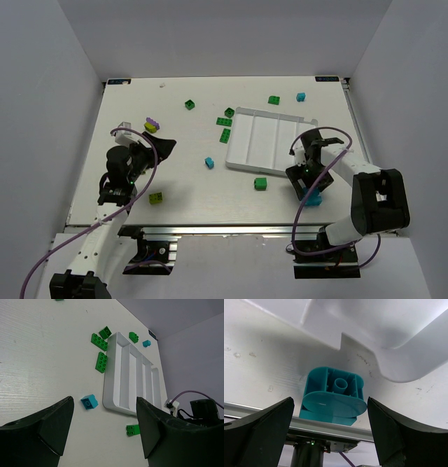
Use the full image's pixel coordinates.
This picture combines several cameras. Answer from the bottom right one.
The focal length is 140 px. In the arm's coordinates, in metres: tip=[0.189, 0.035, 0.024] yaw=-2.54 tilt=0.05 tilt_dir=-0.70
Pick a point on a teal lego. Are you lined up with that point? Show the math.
Teal lego: pixel (333, 395)
Where the gripper would land: (330, 400)
Gap right in the picture ≈ 0.004 m
Gap up in the picture ≈ 0.027 m
Picture right, in the arm's axes = (cos(yaw), sin(yaw)) = (cos(-2.54), sin(-2.54)) = (-0.824, -0.566)
Picture up, in the arm's axes = (-sin(yaw), cos(yaw)) = (0.566, -0.824)
Move = gap right × picture right + gap up × picture up = 0.004 × (-0.824, -0.566) + 0.027 × (0.566, -0.824) = (0.012, -0.025) m
Goal = tip + move = (0.189, 0.035) + (0.012, -0.025) = (0.201, 0.010) m
Distance to move = √(0.012² + (-0.025)²) = 0.028 m
Lined up (within 0.02 m)? 0.028 ≥ 0.02, so no
